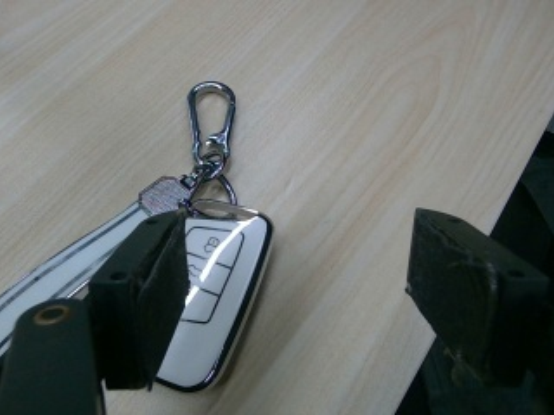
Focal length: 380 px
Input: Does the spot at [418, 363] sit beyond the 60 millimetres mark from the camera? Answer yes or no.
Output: Yes
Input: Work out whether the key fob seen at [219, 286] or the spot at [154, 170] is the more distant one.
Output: The spot at [154, 170]
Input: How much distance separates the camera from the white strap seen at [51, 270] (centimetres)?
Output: 12.5 centimetres
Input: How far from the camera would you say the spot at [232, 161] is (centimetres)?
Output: 16.5 centimetres
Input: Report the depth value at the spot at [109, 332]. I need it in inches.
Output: 2.6 inches
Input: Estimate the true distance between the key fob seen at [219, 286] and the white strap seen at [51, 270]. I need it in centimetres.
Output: 5.7 centimetres
